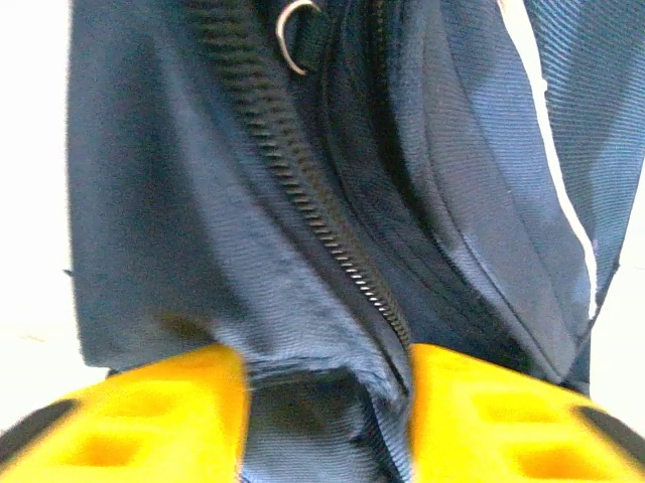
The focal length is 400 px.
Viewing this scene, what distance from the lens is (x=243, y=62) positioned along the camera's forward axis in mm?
62

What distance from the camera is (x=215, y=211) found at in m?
0.070

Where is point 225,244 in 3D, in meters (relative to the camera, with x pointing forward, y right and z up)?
(0.072, -0.018, -0.001)

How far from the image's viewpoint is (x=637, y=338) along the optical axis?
2.237ft

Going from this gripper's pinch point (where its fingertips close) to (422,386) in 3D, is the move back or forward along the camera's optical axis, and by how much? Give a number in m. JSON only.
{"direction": "back", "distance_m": 0.022}

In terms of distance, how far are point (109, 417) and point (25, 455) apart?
11mm

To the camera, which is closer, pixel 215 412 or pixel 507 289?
pixel 215 412

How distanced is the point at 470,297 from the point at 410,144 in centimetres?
4.9

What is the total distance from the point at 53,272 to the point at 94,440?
5.3cm

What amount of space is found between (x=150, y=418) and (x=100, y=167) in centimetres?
4.5

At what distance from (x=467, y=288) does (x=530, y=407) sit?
0.045 m

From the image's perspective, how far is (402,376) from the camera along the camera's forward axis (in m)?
0.084

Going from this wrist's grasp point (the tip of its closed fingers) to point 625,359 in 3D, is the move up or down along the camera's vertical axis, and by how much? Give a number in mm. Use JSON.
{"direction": "down", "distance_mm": 177}

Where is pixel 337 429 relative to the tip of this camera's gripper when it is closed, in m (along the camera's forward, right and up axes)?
(-0.012, 0.002, -0.010)

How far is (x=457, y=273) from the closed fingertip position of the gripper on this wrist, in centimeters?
4.1

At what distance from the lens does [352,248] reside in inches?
3.02

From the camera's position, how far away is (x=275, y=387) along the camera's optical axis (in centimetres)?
8.5

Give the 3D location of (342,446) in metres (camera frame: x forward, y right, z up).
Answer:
(0.084, 0.004, -0.044)

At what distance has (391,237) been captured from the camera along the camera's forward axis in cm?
9.6

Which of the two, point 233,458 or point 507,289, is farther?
point 507,289

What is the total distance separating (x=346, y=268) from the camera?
0.076 metres

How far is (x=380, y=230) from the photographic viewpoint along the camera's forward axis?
3.76 inches

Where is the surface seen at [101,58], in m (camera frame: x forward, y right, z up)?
(0.065, -0.037, 0.030)

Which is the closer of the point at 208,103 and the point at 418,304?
the point at 208,103
